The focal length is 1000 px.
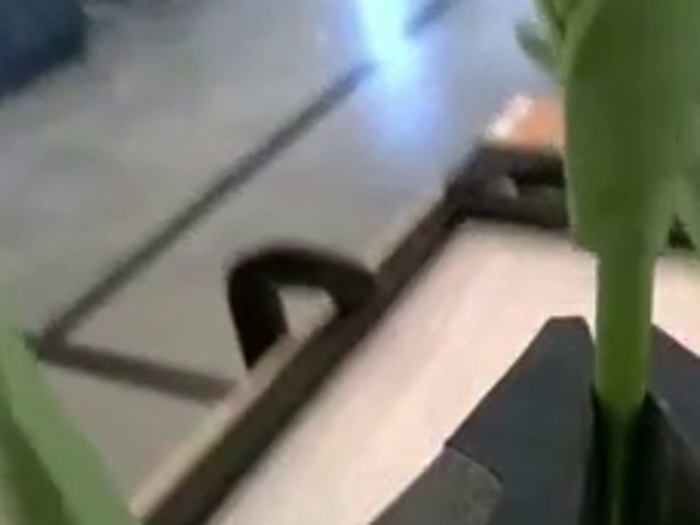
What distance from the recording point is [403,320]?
56.4 centimetres

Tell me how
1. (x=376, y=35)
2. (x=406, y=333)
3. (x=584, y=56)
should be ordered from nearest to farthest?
(x=584, y=56), (x=406, y=333), (x=376, y=35)

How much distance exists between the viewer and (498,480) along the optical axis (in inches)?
2.78

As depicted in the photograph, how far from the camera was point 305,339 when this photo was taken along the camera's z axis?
1.789 ft

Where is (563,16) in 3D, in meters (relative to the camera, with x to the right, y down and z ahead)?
(0.017, -0.020, 0.079)

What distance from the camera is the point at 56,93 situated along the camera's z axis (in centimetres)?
296.6

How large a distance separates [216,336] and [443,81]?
3.458ft

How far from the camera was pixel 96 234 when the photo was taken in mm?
2240

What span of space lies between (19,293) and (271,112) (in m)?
0.799

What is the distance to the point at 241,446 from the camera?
49.5 cm

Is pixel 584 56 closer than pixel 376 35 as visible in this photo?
Yes

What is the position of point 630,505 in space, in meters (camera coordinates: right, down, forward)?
(0.026, 0.022, 0.090)

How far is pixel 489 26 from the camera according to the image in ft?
9.200

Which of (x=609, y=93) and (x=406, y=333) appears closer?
(x=609, y=93)

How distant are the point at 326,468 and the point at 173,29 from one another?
2.941 m

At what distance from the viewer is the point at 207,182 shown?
2333mm

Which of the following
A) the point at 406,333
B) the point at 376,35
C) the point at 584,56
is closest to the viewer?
the point at 584,56

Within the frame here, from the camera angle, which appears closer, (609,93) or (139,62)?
(609,93)

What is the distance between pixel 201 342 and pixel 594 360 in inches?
69.66

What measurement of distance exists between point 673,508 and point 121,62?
10.344 feet

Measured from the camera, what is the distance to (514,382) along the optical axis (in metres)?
0.090

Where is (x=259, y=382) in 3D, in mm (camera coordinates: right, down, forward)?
(-44, 60, 528)

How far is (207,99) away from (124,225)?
0.606 metres
